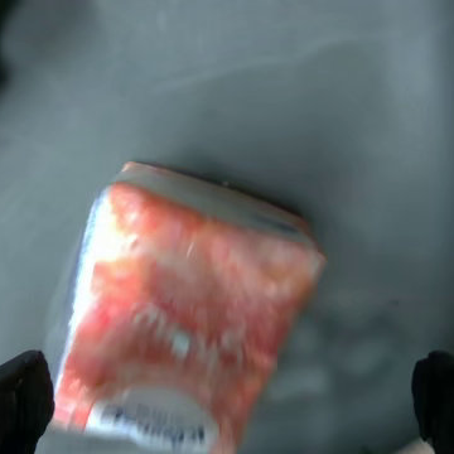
- lateral/vertical alignment correction for the package at [202, 260]
- That's 0.7 cm left and 2.5 cm up.
- Quick check: fingertips to the package at [202, 260], along the approach axis, how far?
- Roughly 0.9 cm.
